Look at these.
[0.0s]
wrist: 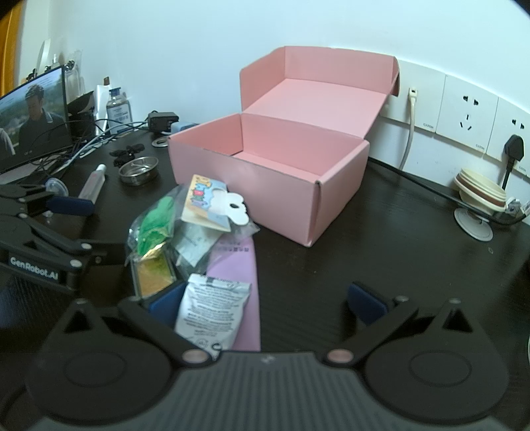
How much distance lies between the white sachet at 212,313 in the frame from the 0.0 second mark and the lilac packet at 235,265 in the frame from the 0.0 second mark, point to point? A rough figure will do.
Around 40 millimeters
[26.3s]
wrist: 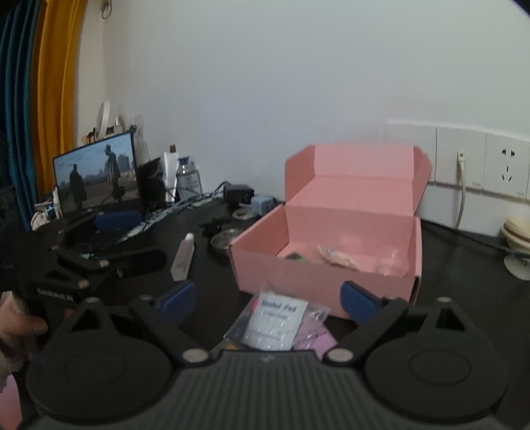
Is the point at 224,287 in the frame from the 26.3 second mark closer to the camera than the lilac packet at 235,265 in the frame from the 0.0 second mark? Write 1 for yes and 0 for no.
0
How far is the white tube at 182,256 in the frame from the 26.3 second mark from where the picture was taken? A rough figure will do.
Around 322 millimeters
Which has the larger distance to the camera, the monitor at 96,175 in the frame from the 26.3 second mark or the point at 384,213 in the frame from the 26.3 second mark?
The monitor at 96,175 in the frame from the 26.3 second mark
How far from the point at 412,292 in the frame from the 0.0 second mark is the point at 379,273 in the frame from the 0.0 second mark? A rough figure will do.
Around 31 millimeters
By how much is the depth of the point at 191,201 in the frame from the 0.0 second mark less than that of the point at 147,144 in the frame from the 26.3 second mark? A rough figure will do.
760 millimeters
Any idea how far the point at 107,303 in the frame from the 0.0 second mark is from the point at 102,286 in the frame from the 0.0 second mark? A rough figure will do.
Around 19 millimeters
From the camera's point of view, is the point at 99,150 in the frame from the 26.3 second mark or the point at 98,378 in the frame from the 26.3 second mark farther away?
The point at 99,150 in the frame from the 26.3 second mark
